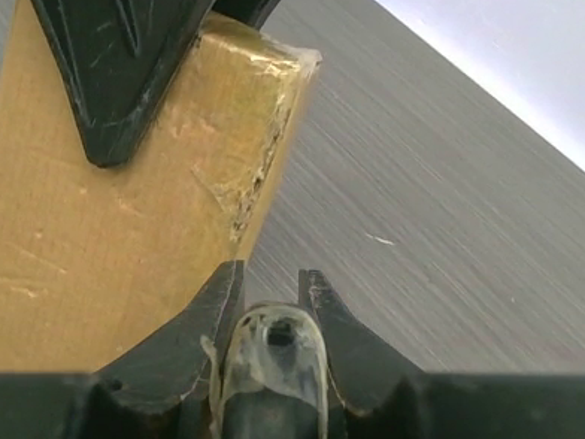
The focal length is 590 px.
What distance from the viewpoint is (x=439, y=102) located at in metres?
0.62

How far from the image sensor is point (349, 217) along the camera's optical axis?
1.443 ft

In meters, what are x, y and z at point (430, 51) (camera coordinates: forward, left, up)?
(0.704, -0.166, 0.202)

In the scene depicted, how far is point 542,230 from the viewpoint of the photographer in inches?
20.68

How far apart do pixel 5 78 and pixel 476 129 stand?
1.704 ft

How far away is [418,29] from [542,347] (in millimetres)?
472

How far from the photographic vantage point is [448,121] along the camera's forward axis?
599mm

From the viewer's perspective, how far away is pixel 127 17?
0.16 meters

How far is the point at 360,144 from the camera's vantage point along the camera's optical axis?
1.679 feet

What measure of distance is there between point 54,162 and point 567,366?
37.8cm

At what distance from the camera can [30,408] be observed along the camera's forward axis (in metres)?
0.03

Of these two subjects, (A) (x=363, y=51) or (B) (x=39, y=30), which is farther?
(A) (x=363, y=51)

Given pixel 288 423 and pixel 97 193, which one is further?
pixel 97 193

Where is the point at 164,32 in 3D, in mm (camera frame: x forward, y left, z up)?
(159, 35, 51)

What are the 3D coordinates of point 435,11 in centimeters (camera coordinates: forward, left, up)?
(73.7, -18.0, 26.3)

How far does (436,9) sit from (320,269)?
482 mm

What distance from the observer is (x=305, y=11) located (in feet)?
2.14

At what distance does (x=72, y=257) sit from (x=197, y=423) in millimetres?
146

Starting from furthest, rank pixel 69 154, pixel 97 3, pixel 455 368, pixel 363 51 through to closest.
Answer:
pixel 363 51, pixel 455 368, pixel 69 154, pixel 97 3

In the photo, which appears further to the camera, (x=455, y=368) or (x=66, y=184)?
(x=455, y=368)

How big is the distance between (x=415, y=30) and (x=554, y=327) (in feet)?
1.49

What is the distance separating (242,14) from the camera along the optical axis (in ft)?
0.70

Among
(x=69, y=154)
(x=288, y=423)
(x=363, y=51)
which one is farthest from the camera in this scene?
(x=363, y=51)
